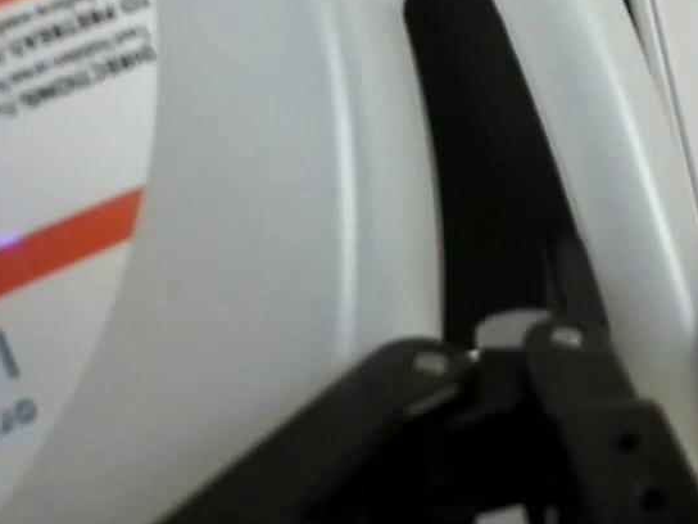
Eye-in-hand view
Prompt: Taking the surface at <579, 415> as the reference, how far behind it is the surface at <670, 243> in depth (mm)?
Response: Around 50 millimeters.

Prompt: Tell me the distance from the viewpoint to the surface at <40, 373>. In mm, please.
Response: Around 167 millimeters.

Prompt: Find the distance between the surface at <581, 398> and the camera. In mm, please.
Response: Around 106 millimeters.

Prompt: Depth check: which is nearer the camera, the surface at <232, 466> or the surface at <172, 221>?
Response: The surface at <232, 466>.

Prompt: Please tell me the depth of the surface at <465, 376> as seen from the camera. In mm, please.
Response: Around 119 millimeters.

